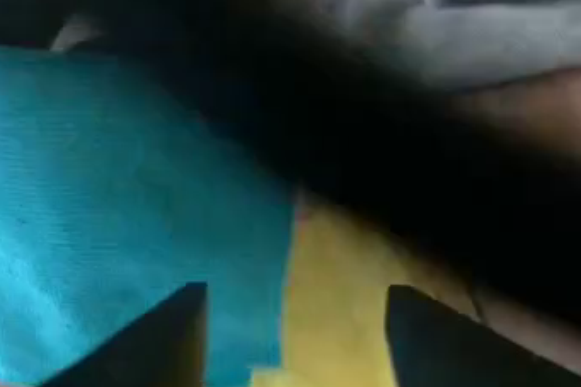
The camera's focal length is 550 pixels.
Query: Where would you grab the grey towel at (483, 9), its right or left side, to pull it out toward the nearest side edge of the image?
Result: right
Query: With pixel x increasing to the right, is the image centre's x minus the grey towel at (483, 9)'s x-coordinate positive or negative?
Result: negative
